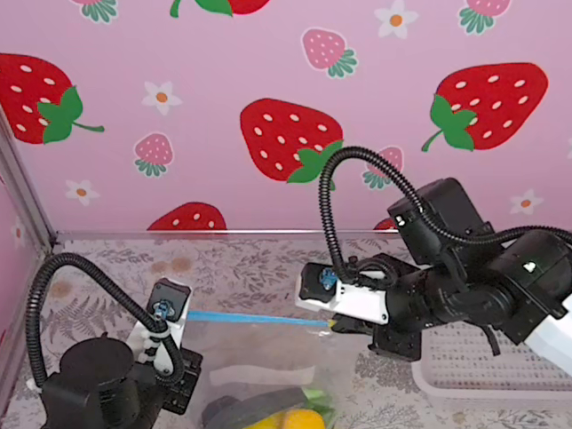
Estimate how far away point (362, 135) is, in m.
1.115
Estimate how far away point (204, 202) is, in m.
1.227
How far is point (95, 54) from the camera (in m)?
0.983
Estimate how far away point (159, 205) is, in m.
1.229
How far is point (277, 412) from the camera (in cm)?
86.9
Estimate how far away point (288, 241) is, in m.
1.238
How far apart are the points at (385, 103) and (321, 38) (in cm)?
15.4
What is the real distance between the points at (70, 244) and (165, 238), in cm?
18.1
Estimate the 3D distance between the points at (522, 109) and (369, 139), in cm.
25.6
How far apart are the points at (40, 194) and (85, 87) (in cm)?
25.2
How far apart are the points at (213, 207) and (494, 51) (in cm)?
56.3
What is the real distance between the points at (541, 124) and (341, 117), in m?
0.338
